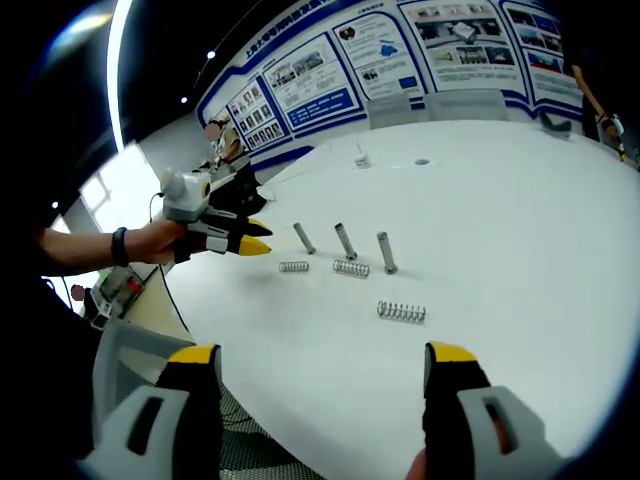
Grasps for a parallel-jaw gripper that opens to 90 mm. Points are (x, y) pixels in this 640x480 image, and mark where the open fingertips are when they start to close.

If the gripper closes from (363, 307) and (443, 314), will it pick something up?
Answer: Yes

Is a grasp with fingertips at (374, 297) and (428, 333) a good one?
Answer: Yes

